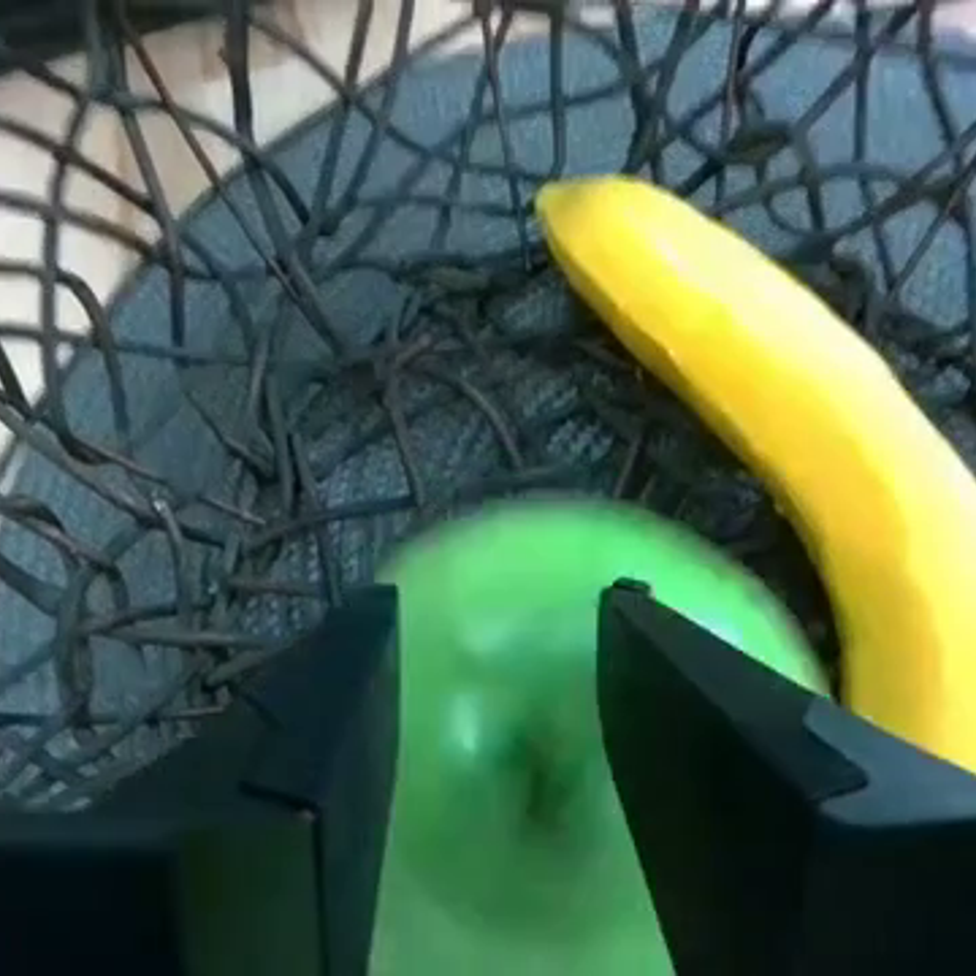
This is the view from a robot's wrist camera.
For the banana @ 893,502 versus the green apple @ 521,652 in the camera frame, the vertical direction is up.
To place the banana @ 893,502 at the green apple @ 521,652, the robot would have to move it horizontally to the left in the image.
